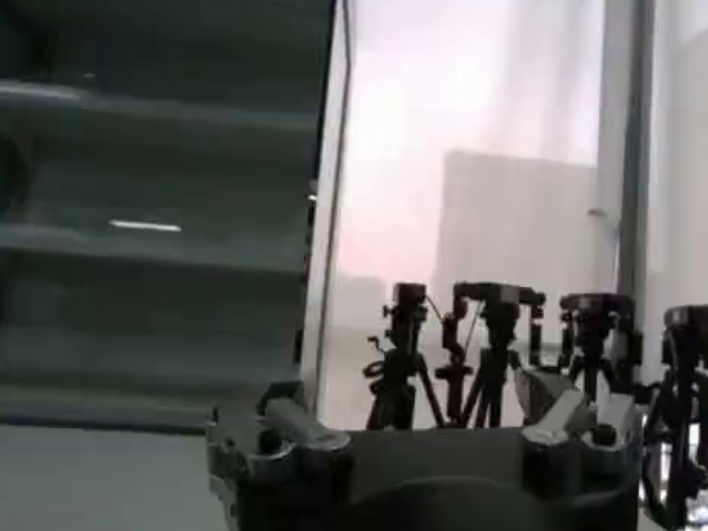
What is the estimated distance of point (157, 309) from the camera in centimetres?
155.1

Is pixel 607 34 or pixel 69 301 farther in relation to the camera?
pixel 607 34

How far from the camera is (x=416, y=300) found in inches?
48.02

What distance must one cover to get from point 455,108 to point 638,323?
101.6cm

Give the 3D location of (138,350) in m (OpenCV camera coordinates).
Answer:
(-0.618, 0.248, 1.539)

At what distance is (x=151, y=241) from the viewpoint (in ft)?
3.97

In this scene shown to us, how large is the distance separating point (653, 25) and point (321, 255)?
163.6 centimetres

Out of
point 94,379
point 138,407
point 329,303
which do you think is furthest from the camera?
point 329,303

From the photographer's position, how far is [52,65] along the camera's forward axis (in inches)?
65.38

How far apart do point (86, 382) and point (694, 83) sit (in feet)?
7.41

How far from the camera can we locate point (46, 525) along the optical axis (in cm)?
43.4

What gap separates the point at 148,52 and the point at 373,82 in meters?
0.73

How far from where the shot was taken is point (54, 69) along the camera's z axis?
5.439 ft

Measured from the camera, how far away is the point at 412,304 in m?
1.24

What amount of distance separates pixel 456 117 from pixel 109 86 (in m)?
1.13

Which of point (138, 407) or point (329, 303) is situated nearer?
point (138, 407)

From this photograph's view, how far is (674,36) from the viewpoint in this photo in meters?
1.83

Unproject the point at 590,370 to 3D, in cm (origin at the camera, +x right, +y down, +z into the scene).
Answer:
(64.3, 28.5, 131.5)

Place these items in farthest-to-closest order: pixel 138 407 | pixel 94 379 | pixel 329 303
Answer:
pixel 329 303 > pixel 94 379 > pixel 138 407

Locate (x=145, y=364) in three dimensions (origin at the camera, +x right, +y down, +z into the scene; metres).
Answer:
(-0.598, 0.287, 1.532)

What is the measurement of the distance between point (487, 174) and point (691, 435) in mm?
1047

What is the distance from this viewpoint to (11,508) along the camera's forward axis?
0.47 m

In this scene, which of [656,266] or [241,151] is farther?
[656,266]
